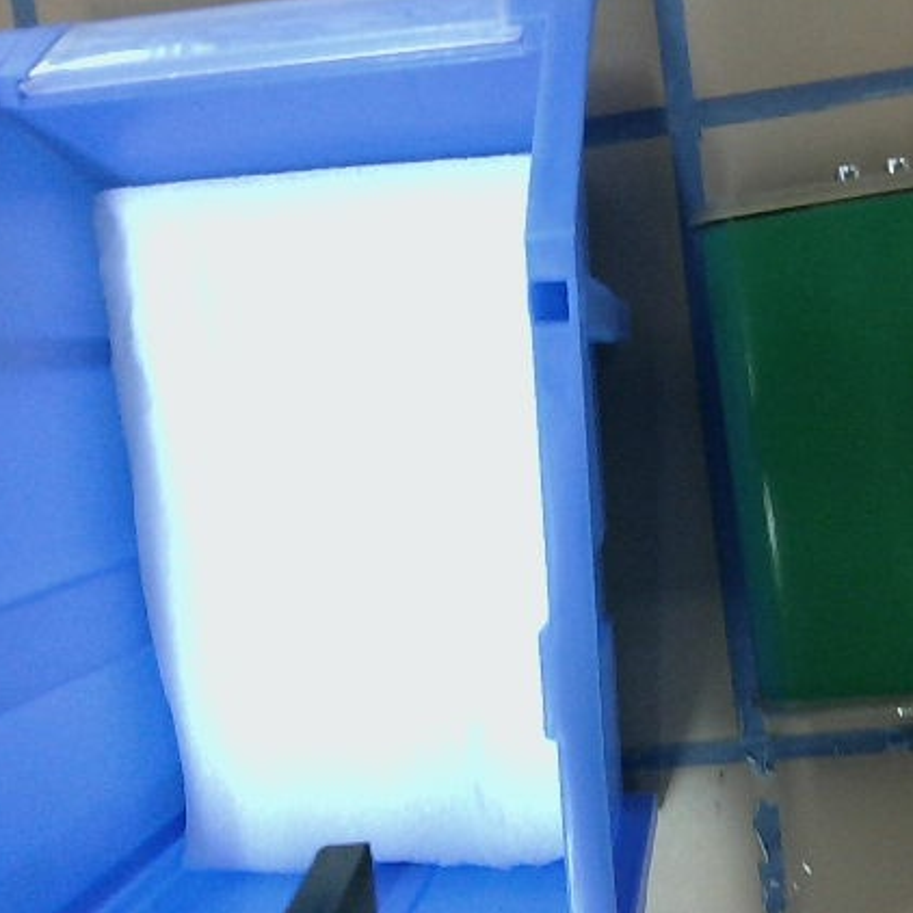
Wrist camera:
According to the camera on the gripper, do we move up or down to point at the foam at (321, 327)? up
Give the lateral move that would center the gripper on the foam at (321, 327). 11.4 cm left
Vertical offset of the glossy blue plastic bin at (57, 905) w.r.t. gripper axis, end-effector frame. 9.7 cm down
